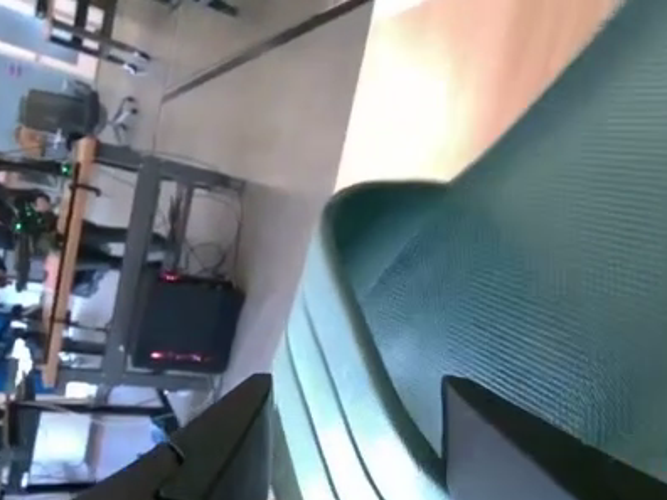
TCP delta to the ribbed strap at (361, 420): Left by 0cm, down by 1cm, forward by 1cm.
